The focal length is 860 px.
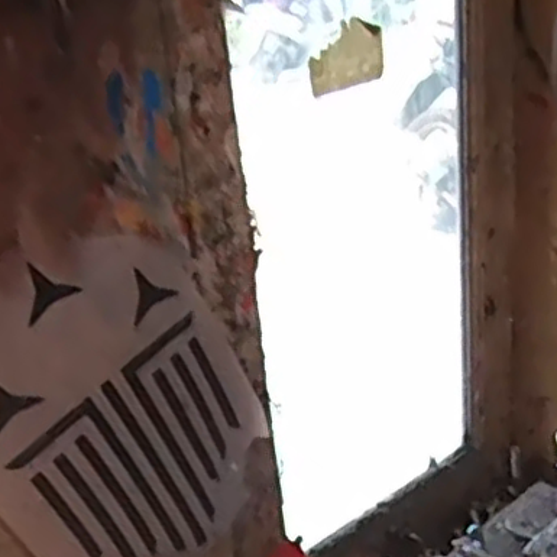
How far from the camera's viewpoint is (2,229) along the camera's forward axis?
0.424m

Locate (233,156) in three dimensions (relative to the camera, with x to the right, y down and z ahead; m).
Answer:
(-0.026, -0.071, 0.515)

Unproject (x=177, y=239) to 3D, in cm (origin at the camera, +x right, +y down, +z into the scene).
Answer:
(-5.6, -2.1, 48.8)

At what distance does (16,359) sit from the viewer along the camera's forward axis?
43.6 cm

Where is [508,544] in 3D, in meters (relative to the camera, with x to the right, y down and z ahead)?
(0.171, 0.198, 0.619)

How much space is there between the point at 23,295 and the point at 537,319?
0.569 metres

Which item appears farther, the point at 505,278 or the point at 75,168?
the point at 505,278

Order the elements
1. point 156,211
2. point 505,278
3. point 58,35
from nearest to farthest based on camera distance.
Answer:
1. point 58,35
2. point 156,211
3. point 505,278

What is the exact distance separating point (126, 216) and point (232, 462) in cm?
16.6

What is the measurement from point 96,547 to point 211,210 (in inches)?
7.77

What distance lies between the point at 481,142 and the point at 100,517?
519 millimetres

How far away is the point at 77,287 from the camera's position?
452mm

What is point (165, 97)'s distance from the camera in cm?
47.3

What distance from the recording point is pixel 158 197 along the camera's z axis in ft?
1.567

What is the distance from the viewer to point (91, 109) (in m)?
0.445

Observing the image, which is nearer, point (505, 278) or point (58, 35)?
point (58, 35)

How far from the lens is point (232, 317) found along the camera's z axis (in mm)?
522

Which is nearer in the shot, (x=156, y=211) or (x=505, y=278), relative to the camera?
(x=156, y=211)

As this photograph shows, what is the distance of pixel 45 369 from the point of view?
1.463 ft

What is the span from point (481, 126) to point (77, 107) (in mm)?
471

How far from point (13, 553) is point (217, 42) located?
297 millimetres

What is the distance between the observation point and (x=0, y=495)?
17.10 inches

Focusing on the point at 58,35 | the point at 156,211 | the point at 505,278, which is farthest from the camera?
the point at 505,278
